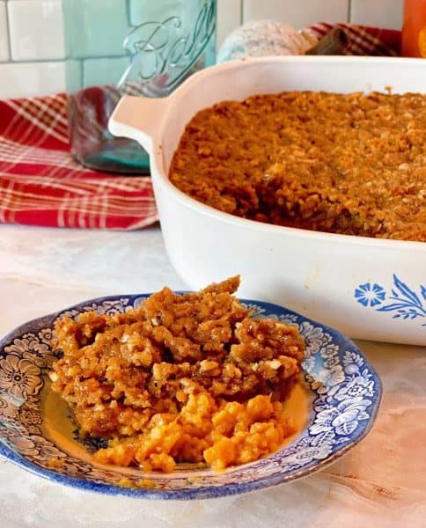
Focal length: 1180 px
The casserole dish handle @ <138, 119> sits 61.3 cm from the camera.
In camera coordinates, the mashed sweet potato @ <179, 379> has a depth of 46.5 cm.
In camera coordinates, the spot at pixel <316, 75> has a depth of 74.7 cm.
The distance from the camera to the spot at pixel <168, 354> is 47.8 cm.
